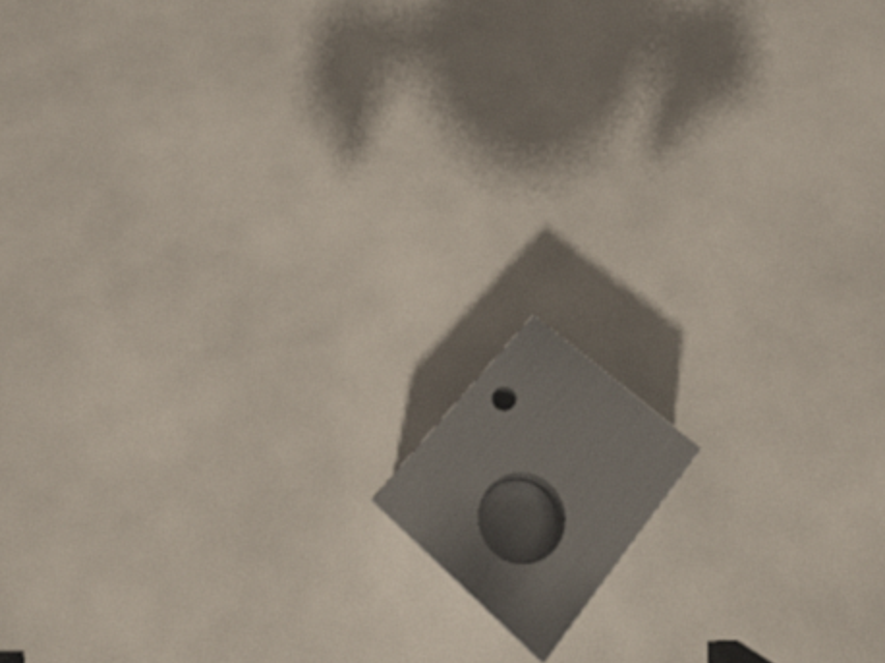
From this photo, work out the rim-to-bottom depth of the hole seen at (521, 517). 2.7 centimetres.
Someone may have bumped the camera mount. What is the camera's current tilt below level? 73°.
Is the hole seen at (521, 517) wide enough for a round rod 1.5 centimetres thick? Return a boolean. True
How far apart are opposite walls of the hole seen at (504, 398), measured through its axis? 0.7 centimetres.
